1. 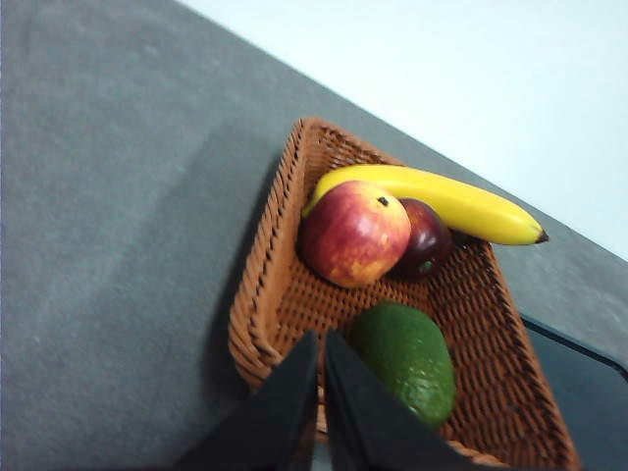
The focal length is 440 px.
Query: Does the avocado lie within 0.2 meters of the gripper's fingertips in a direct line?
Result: Yes.
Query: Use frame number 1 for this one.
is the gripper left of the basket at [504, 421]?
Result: Yes.
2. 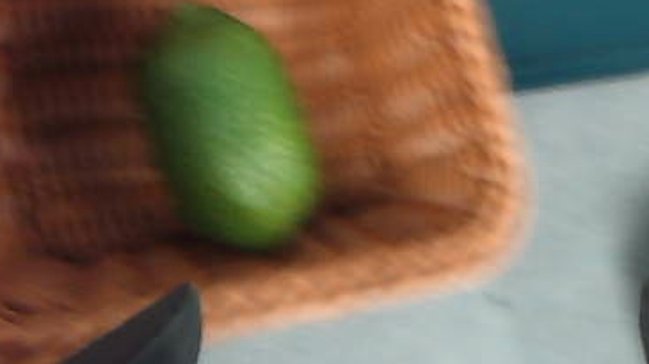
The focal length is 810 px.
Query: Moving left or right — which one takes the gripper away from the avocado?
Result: Right.
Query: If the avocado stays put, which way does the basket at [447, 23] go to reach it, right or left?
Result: Left.
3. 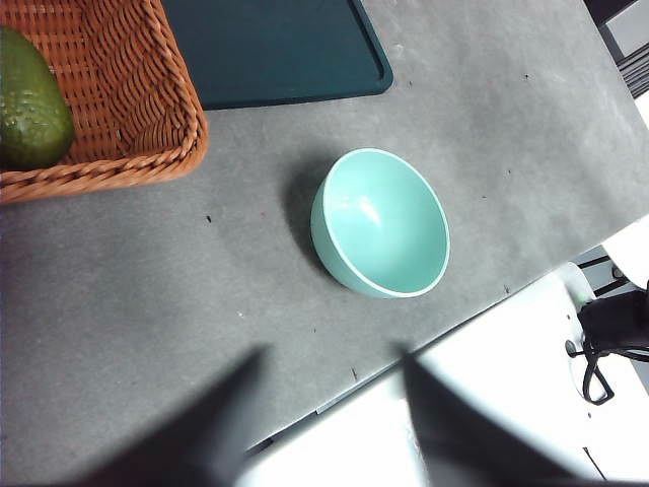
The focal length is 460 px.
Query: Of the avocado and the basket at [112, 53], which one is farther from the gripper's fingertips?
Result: The basket.
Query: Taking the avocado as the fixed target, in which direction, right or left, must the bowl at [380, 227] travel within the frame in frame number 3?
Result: Left.
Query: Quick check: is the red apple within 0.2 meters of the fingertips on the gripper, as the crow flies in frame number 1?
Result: No.
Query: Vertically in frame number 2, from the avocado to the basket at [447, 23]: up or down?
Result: Up.
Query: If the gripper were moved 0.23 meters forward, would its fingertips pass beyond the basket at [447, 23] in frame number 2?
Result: Yes.
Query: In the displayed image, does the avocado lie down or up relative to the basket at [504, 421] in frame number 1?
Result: Up.
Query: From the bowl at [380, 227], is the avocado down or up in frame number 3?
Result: Up.
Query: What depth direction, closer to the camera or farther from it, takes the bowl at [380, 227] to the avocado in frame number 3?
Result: Closer.
